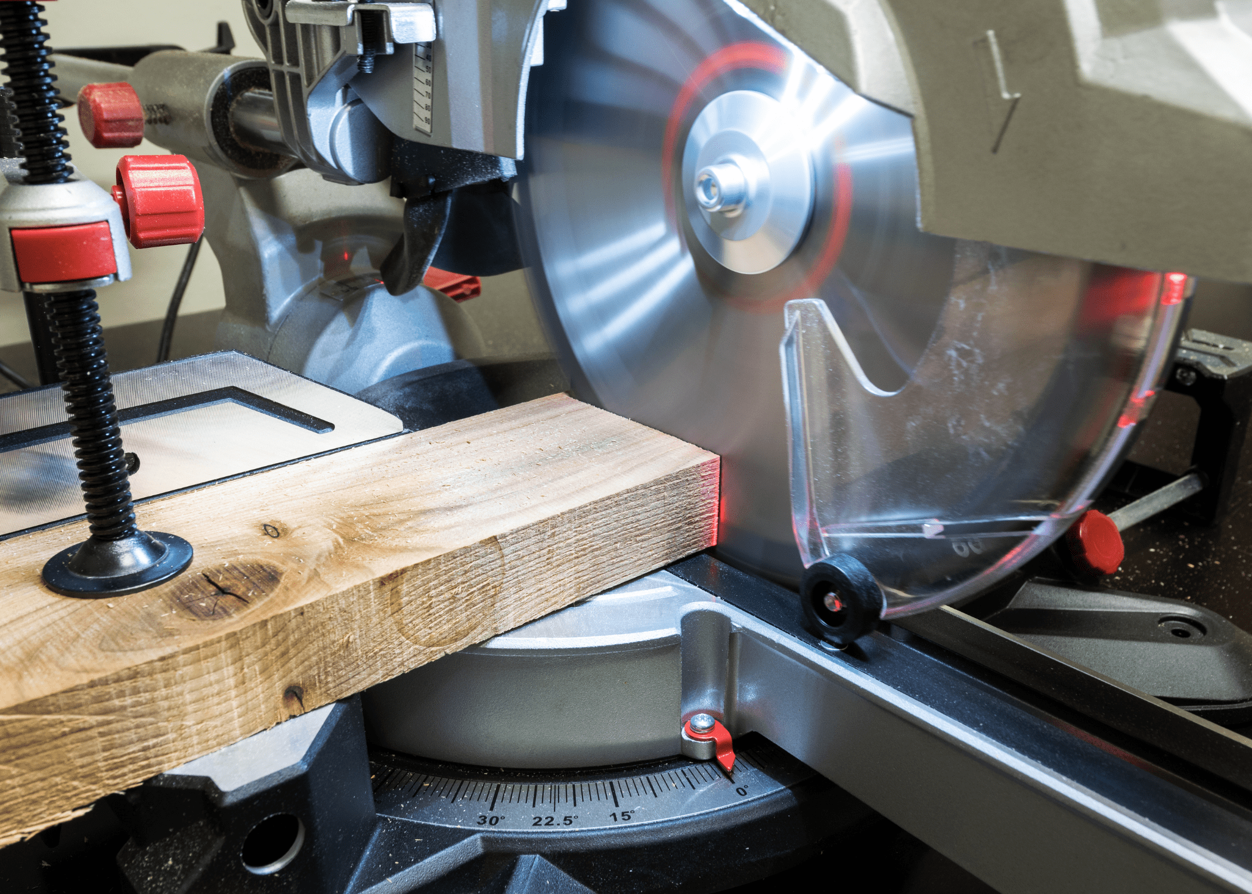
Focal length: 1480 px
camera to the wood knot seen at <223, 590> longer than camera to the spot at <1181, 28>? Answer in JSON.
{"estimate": true}
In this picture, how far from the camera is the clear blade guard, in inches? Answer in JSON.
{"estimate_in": 19}
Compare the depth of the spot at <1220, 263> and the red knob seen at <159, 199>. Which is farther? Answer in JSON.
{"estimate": "red knob seen at <159, 199>"}
